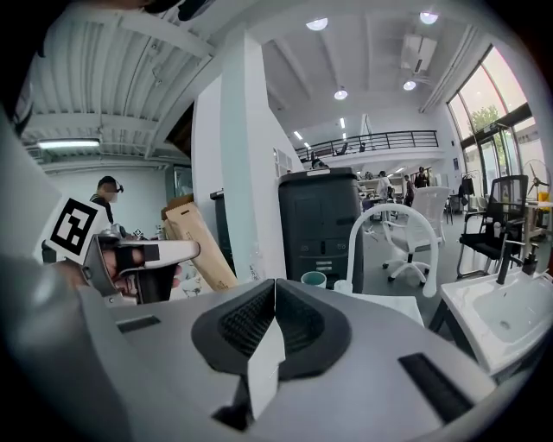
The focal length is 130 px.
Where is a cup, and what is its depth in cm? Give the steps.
Position in the image: (314, 279)
Edges: (302, 275), (326, 281)
Apparent size = sqrt((326 - 302)^2 + (281 - 275)^2) = 25 px
True size ≈ 7.8 cm
Depth = focal length * true size / apparent size = 130 * 7.8 / 25 = 40.6 cm
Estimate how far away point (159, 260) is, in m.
0.117
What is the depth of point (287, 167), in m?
2.481
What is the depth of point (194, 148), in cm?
115.9
